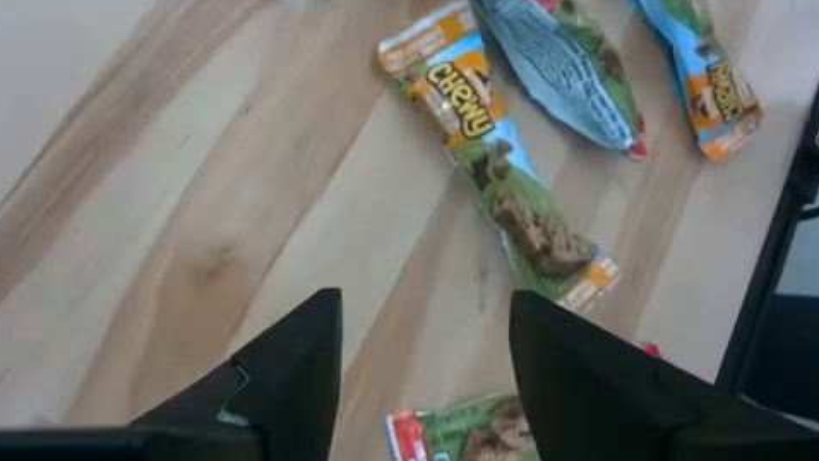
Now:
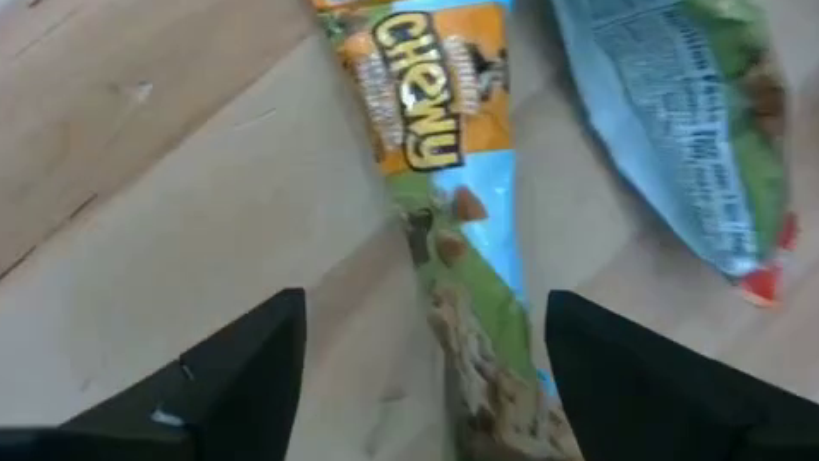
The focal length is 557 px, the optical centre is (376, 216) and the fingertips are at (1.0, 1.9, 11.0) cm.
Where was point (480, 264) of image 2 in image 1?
[519, 172]
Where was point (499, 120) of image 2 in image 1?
[500, 103]
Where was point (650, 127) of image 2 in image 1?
[560, 89]
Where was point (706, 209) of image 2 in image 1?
[602, 121]
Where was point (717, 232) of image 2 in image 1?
[610, 130]
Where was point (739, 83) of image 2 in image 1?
[596, 55]
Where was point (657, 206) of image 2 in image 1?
[576, 127]
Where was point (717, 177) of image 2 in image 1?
[601, 102]
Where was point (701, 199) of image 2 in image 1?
[597, 116]
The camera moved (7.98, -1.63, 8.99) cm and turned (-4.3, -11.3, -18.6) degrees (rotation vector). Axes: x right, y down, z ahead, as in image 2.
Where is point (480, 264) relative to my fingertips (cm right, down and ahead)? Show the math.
Match in image 1: (519, 172)
Lens distortion: small
Corrected for the turn = (519, 172) rotated by (4.3, 11.3, 18.6) degrees = (658, 196)
Shift in x = 658 - 480 = 178 px
Pixels from centre = 658 - 376 = 282 px
Depth = (focal length · move right - pixels from centre · move ahead) / shift = (557 · 7.98 - 282 · 8.99) / 178 = (4444.86 - 2535.18) / 178 = 1909.68 / 178 = 10.7 cm
Right of the camera = (x - centre x) · depth / focal length = (480 - 376) · 10.7 / 557 = 2.0 cm
Down from the camera = (y - centre y) · depth / focal length = (264 - 216) · 10.7 / 557 = 0.9 cm
Offset = (right, down, depth) - fingertips = (2.0, 0.9, 10.7) - (1.0, 1.9, 11.0) = (1.0, -1.0, -0.3) cm
Between the fingers? maybe
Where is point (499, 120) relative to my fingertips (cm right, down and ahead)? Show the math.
Match in image 1: (500, 103)
Lens distortion: small
Corrected for the turn = (500, 103) rotated by (4.3, 11.3, 18.6) degrees = (664, 118)
Shift in x = 664 - 499 = 165 px
Pixels from centre = 664 - 376 = 288 px
Depth = (focal length · move right - pixels from centre · move ahead) / shift = (557 · 7.98 - 288 · 8.99) / 165 = (4444.86 - 2589.12) / 165 = 1855.74 / 165 = 11.2 cm
Right of the camera = (x - centre x) · depth / focal length = (499 - 376) · 11.2 / 557 = 2.5 cm
Down from the camera = (y - centre y) · depth / focal length = (120 - 216) · 11.2 / 557 = -1.9 cm
Offset = (right, down, depth) - fingertips = (2.5, -1.9, 11.2) - (1.0, 1.9, 11.0) = (1.5, -3.8, 0.2) cm
Between the fingers? no
